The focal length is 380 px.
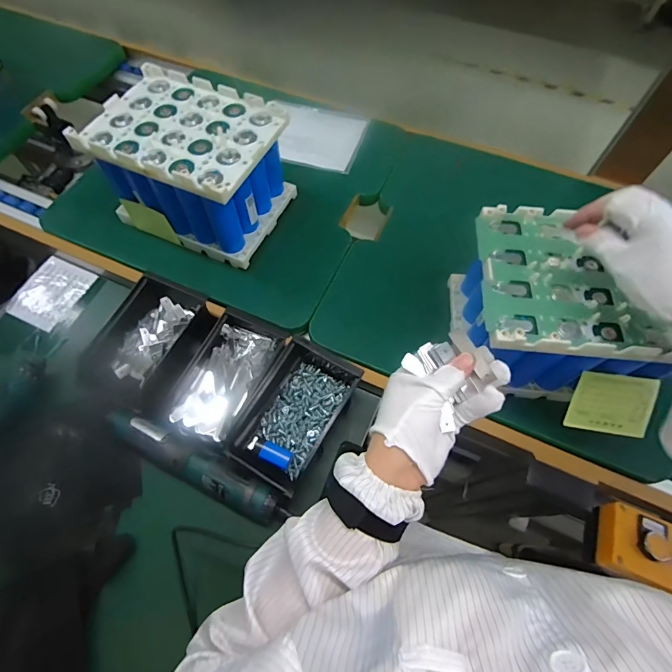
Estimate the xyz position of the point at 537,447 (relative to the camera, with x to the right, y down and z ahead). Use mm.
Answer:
(257, 141, 488)

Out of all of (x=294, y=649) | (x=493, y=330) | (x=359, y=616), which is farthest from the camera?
(x=493, y=330)

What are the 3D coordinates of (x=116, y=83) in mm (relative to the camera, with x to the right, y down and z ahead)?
(-501, -577, 877)

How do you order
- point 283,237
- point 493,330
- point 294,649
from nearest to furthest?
1. point 294,649
2. point 493,330
3. point 283,237

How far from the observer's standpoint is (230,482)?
0.463m

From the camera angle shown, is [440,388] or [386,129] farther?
[386,129]

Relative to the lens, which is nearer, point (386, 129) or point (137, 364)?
point (137, 364)

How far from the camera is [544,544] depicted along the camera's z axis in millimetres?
928

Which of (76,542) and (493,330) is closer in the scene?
(493,330)

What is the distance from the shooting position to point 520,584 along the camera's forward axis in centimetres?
30.8

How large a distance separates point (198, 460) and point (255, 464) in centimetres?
7.2

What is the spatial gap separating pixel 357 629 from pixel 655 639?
0.182m

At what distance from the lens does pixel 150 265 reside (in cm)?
63.3

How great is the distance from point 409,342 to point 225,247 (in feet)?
1.379

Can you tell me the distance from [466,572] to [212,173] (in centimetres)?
50.1

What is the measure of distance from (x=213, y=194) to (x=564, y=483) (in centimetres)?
55.6

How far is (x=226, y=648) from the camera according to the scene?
0.990 feet

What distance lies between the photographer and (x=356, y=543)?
31.5 centimetres

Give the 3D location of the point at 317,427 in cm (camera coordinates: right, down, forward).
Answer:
(-2.4, 11.6, 48.7)

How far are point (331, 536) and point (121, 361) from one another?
1.291 ft

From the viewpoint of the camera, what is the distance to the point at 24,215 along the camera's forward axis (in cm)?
66.4

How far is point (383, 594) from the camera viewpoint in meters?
0.287

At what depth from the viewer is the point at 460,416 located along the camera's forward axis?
347mm
